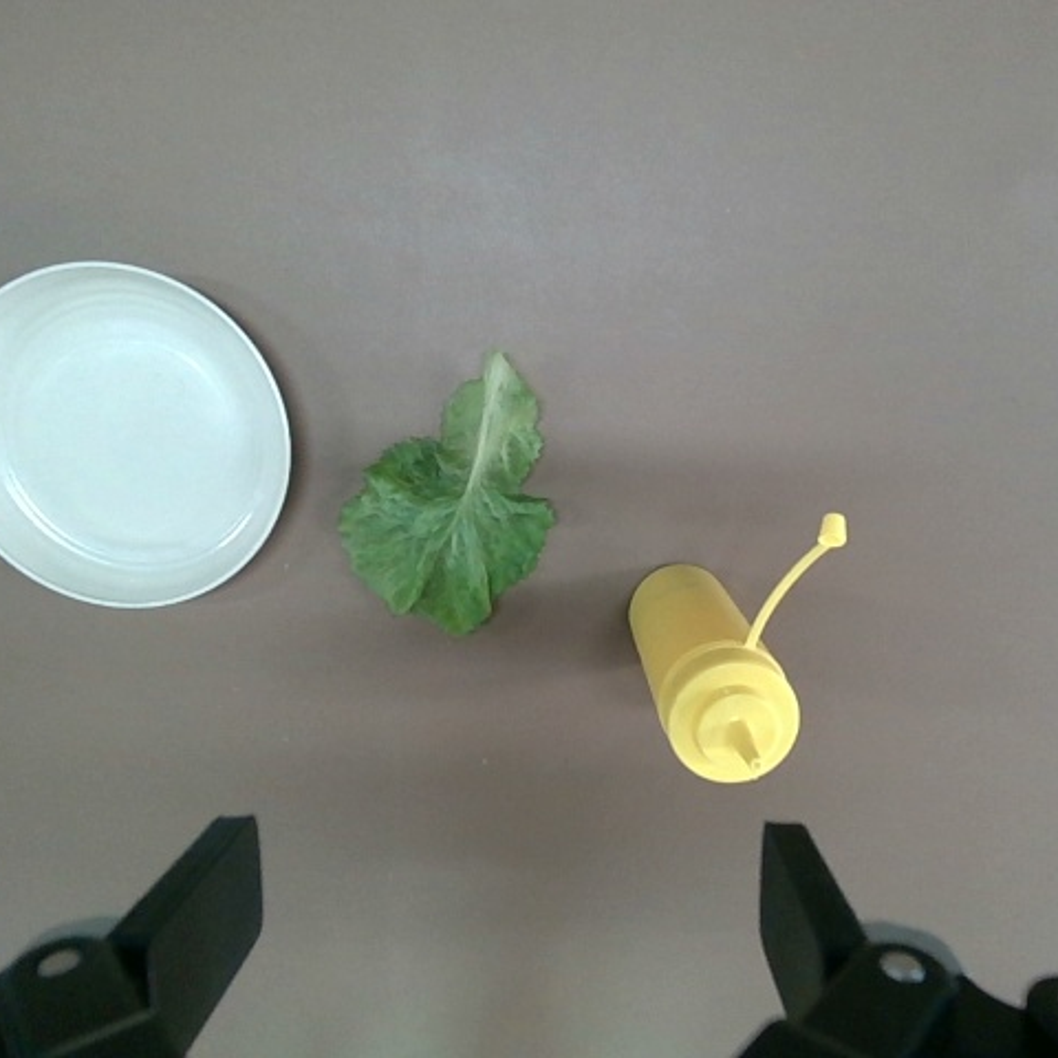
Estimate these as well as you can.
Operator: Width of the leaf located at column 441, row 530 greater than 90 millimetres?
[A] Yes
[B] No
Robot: A
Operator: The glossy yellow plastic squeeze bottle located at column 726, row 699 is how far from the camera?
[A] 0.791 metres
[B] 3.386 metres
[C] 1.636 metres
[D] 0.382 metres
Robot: D
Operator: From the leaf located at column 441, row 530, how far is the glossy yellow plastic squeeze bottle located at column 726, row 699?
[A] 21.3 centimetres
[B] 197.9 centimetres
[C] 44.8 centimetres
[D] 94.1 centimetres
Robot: A
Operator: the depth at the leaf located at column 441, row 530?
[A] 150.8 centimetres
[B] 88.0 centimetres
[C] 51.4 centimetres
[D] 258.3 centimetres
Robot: C
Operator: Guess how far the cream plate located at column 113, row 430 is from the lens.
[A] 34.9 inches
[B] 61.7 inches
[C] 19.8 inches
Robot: C
